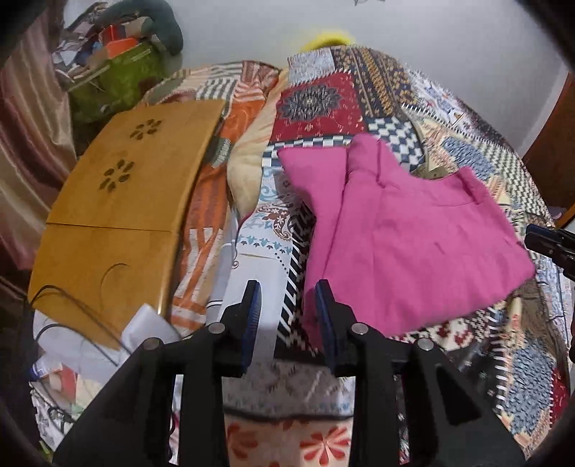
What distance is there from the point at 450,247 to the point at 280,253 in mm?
137

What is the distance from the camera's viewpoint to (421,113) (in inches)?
13.44

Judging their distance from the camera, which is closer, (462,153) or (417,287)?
(417,287)

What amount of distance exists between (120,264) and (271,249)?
216 millimetres

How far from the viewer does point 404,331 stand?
0.123m

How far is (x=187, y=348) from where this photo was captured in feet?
0.216

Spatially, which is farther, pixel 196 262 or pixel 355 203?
pixel 196 262

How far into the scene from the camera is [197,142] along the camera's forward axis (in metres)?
0.343

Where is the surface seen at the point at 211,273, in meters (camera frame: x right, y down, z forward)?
(-0.103, 0.057, 0.280)

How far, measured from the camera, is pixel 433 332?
152 millimetres

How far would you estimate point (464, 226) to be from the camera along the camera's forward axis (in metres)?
0.157

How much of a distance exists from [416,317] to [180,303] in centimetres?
25.9

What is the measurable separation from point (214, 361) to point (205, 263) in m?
0.241

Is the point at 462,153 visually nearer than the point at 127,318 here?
No

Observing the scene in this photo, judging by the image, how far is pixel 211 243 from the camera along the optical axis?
0.299 metres

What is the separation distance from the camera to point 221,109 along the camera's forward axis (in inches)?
16.11

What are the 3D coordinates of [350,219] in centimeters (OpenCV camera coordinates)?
(4.2, -0.8, 14.6)

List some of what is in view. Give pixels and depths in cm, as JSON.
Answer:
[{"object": "curved wooden tray", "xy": [119, 200], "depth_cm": 26.6}, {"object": "pink pants", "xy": [413, 230], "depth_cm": 14.9}]
